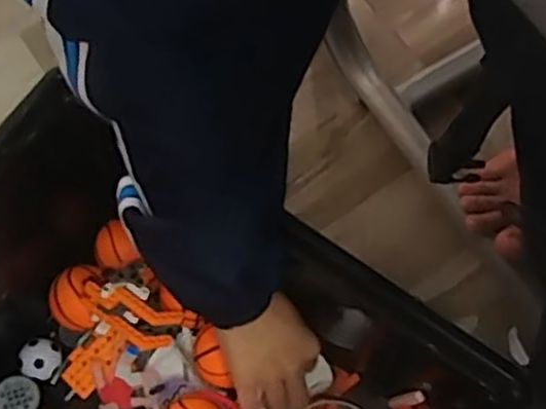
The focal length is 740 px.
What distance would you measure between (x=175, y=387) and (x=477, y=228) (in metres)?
0.320

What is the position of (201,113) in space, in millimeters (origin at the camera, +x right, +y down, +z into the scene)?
(-35, -45, 363)

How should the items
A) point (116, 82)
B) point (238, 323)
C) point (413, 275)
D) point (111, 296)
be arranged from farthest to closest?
point (413, 275) > point (111, 296) > point (238, 323) > point (116, 82)

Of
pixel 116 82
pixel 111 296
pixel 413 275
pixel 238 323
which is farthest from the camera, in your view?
pixel 413 275

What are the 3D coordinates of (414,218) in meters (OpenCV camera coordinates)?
(0.141, 0.014, 0.737)

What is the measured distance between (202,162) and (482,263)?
0.422m

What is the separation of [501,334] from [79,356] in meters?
0.402

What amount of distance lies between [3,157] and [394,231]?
1.236 feet

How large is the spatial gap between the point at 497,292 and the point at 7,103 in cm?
56.1

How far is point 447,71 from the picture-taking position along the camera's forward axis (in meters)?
0.764

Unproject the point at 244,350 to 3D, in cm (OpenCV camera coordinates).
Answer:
(-2.3, 11.6, 58.9)

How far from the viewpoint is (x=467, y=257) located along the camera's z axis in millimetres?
731

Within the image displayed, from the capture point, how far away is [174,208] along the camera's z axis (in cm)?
45.1

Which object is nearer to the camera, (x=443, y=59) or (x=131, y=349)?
(x=131, y=349)

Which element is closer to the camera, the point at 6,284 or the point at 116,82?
the point at 116,82

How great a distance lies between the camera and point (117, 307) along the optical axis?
650 millimetres

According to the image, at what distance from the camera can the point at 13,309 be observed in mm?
729

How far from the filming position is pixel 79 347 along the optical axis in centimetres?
70.2

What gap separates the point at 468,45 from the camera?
2.498 ft

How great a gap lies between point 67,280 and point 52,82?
0.629ft

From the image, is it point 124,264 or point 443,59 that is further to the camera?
point 443,59

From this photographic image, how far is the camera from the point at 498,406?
48.1 cm

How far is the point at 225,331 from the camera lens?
1.925 ft
